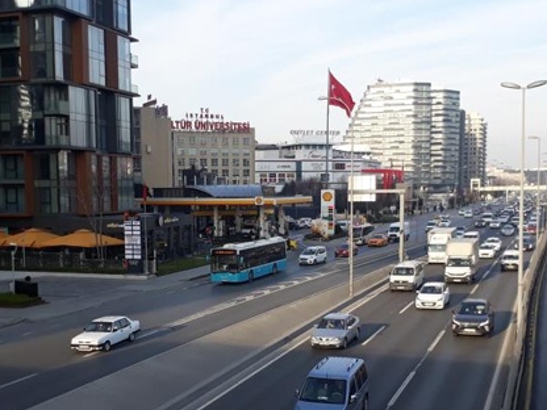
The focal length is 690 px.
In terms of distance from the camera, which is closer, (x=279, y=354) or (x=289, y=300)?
(x=279, y=354)

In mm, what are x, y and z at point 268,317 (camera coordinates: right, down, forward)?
(-219, 5270, 32260)

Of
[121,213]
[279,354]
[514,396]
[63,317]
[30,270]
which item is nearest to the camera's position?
[514,396]

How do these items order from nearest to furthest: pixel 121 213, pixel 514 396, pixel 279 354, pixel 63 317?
pixel 514 396
pixel 279 354
pixel 63 317
pixel 121 213

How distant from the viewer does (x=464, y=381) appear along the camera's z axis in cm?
2252

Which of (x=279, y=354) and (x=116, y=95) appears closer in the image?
(x=279, y=354)

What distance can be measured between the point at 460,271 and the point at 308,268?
16959 millimetres

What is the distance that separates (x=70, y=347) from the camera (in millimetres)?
29148

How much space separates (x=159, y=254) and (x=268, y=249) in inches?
484

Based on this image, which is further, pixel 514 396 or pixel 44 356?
pixel 44 356

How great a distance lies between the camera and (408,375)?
23.5 meters

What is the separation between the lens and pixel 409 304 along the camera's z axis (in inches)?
1516

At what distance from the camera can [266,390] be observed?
851 inches

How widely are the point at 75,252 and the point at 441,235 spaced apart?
3121 centimetres

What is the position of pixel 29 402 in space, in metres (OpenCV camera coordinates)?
(-7.43, 6.03, 20.88)

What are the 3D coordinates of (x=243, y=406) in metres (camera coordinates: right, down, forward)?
(-0.86, 5.86, 19.99)

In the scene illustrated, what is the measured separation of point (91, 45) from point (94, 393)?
51.1m

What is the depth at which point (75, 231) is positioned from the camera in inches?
2298

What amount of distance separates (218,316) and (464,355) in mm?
14152

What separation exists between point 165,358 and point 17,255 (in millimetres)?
37477

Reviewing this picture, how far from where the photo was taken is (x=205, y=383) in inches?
895

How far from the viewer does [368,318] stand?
34.3 meters

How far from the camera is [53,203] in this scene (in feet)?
208
